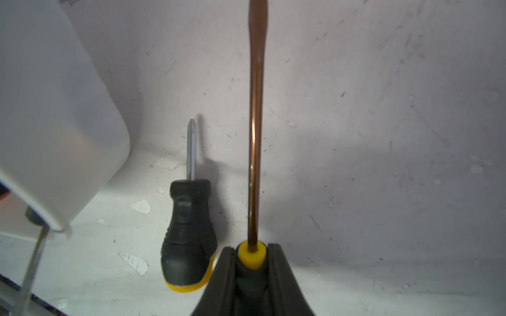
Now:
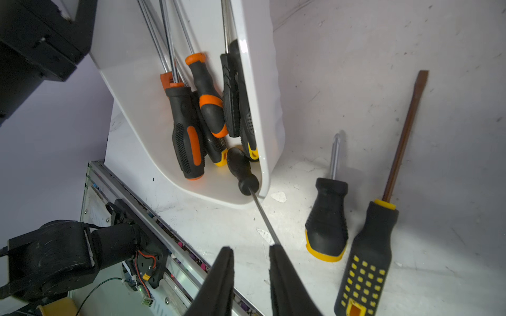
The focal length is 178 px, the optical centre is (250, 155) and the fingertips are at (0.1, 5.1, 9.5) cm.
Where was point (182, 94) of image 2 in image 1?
out of view
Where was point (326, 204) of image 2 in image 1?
[181, 217]
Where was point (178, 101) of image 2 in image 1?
out of view
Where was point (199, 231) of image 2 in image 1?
[44, 272]
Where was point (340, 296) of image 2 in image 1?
out of view
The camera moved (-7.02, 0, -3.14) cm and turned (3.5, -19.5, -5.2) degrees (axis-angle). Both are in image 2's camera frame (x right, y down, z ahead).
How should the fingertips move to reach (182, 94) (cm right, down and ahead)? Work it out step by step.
Same point in image 1: out of view, so can't triangulate
Depth by eye ≈ 17.6 cm
Right of the camera ≈ -6.7 cm
Down from the camera ≈ -5.7 cm
From the fingertips = (right, down, depth) − fingertips = (-6.7, -5.7, 17.6) − (0.1, 5.1, 9.5) = (-6.8, -10.8, 8.1) cm
Between the fingers? no
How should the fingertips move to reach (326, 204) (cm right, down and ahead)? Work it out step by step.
Same point in image 1: (181, 217)
Lens distortion: small
With the camera's turn undone = (181, 217) rotated by (-3.5, 19.5, 5.2) degrees = (239, 221)
Parallax in x = 239 − 326 = -87 px
Pixels from centre = 239 − 250 = -11 px
Depth = (focal length × move right − pixels from centre × move ahead) / parallax = (178 × (-7.02) − (-11) × (-3.14)) / (-87) = (-1249.56 − 34.54) / (-87) = -1284.1 / (-87) = 14.8 cm
Right of the camera ≈ 6.3 cm
Down from the camera ≈ 3.8 cm
From the fingertips = (right, down, depth) − fingertips = (6.3, 3.8, 14.8) − (0.1, 5.1, 9.5) = (6.2, -1.3, 5.3) cm
Between the fingers? no
